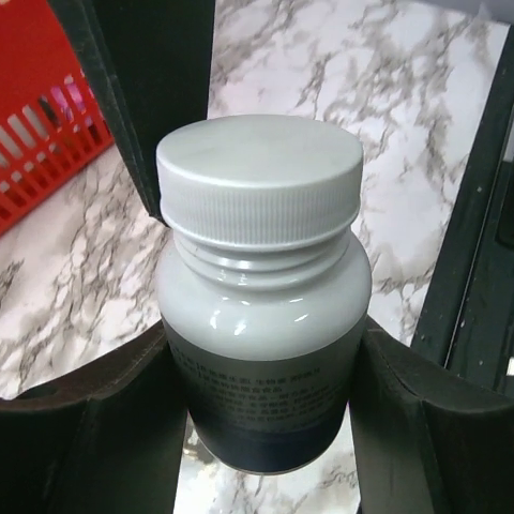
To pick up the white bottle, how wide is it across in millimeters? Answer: 46mm
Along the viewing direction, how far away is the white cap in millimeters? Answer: 65mm
